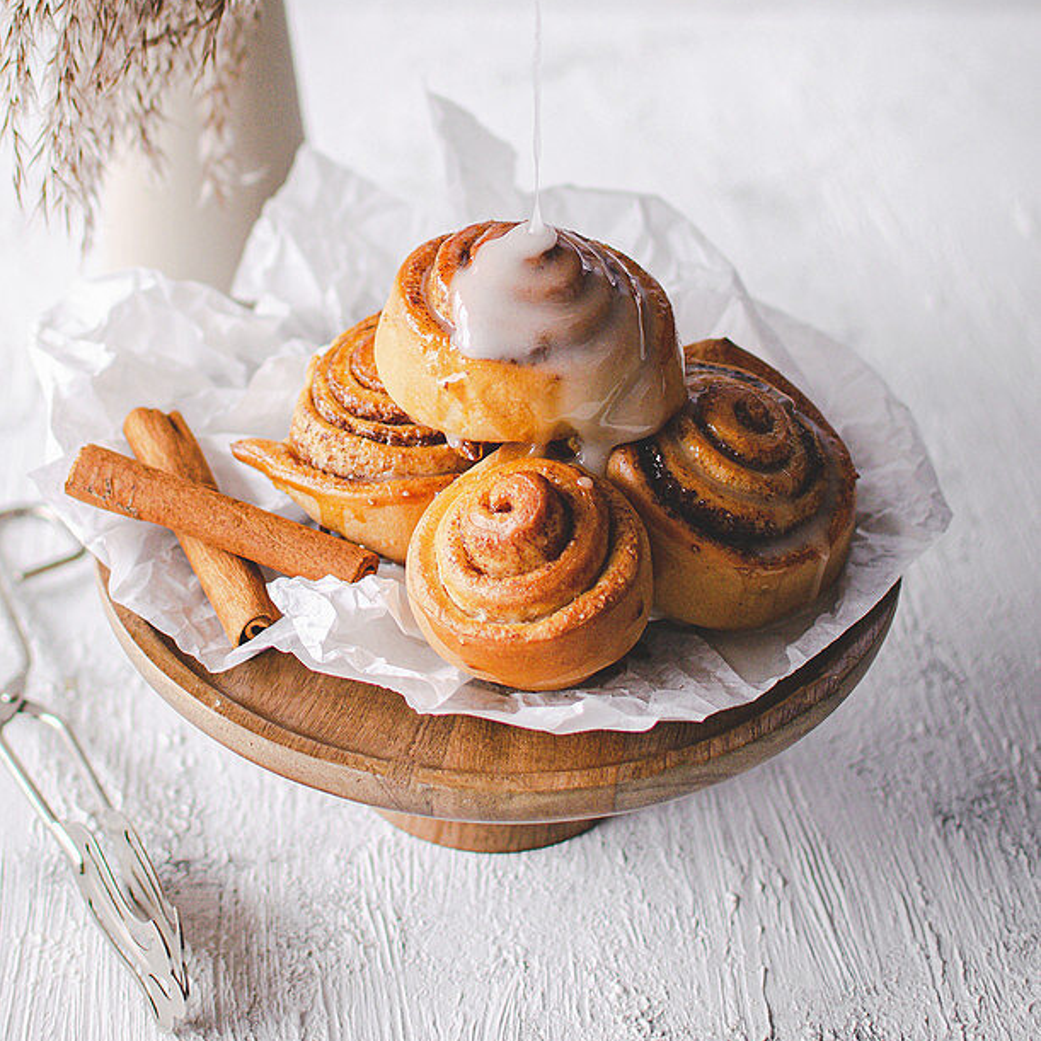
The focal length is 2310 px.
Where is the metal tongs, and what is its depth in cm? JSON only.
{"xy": [101, 820], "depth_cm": 68.8}
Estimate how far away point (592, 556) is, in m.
0.62
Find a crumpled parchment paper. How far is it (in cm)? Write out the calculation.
Location: (350, 280)
Opposite edges: (34, 355), (943, 527)
Span in pixels = sqrt((943 - 34)**2 + (527 - 355)**2) = 925 px
Actual span ~ 30.0 cm
Depth = focal length * actual span / span in pixels = 2310 * 30.0 / 925 = 74.9 cm
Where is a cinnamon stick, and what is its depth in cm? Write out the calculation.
Location: (212, 517)
Opposite edges: (72, 467), (368, 573)
Span in pixels = sqrt((368 - 72)**2 + (573 - 467)**2) = 314 px
Actual span ~ 9.2 cm
Depth = focal length * actual span / span in pixels = 2310 * 9.2 / 314 = 67.7 cm
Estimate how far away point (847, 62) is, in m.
1.15
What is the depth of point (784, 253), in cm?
96.4
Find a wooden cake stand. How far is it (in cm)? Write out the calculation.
Location: (476, 750)
Opposite edges: (143, 677), (818, 723)
Span in pixels = sqrt((818 - 143)**2 + (723 - 677)**2) = 677 px
Actual span ~ 18.2 cm
Depth = focal length * actual span / span in pixels = 2310 * 18.2 / 677 = 62.1 cm
